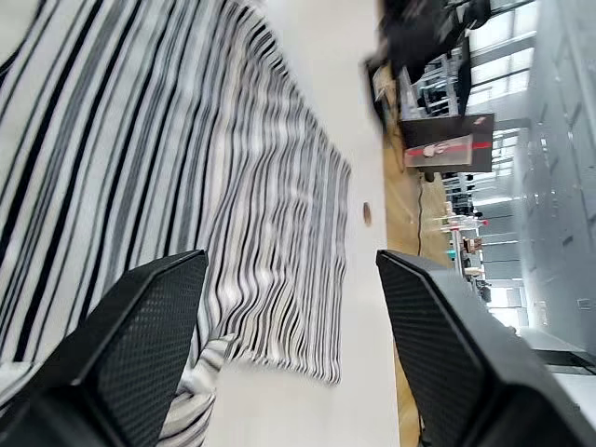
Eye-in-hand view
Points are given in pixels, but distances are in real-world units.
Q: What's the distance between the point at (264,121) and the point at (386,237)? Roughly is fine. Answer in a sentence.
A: The distance separating the point at (264,121) and the point at (386,237) is roughly 42 cm.
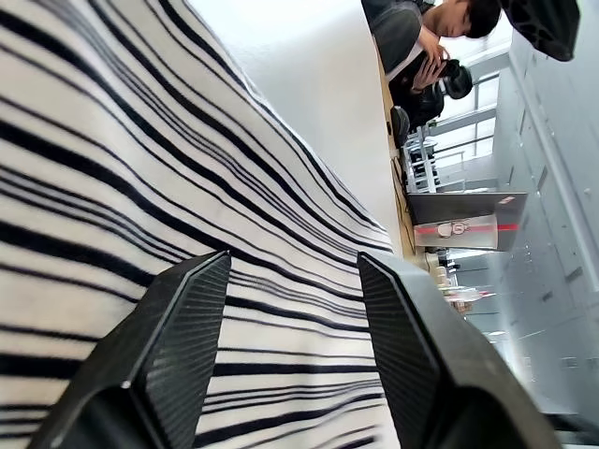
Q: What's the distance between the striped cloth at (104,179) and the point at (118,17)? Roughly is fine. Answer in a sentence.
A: The distance separating the striped cloth at (104,179) and the point at (118,17) is roughly 5 cm.
